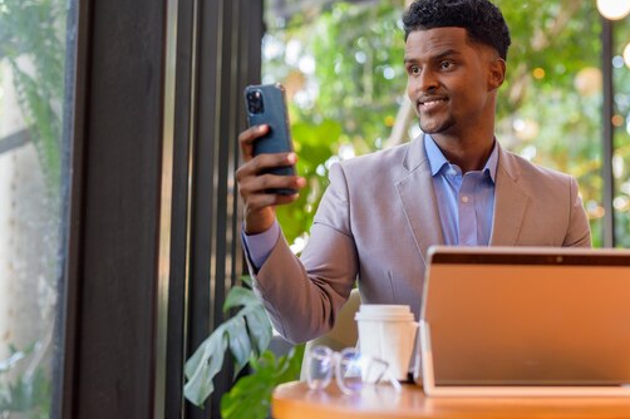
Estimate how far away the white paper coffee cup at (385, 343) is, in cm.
186.8
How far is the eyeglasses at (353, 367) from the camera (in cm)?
186.3
